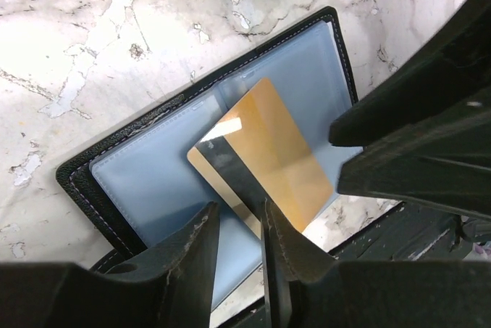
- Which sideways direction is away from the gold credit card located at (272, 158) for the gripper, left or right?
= left
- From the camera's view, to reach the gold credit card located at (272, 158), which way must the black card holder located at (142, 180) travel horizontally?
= right
